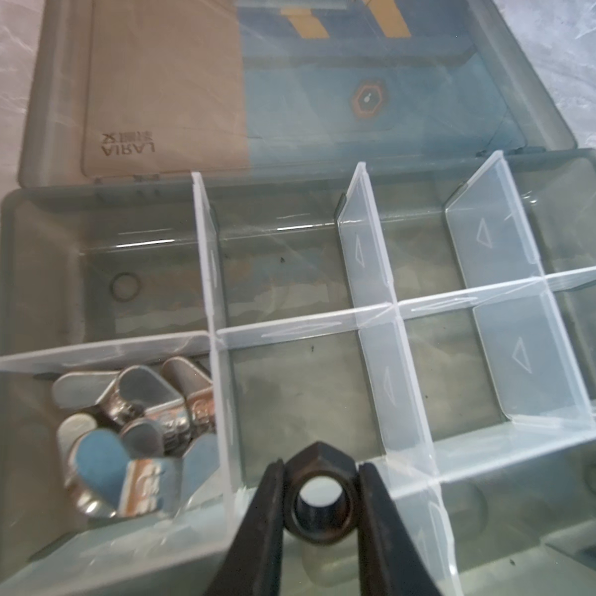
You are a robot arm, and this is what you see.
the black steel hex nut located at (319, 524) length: 1 in.
